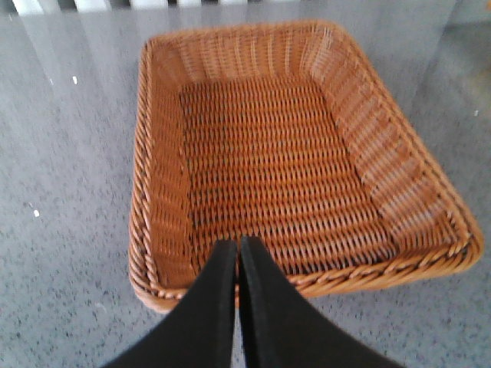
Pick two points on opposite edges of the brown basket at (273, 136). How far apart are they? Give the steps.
Physical span ≈ 23.7 cm
Edges: (134, 175), (423, 146)
Apparent span = sqrt((423 - 134)^2 + (175 - 146)^2) = 290 px
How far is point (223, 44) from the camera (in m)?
0.448
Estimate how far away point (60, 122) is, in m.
0.427
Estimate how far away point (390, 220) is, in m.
0.325
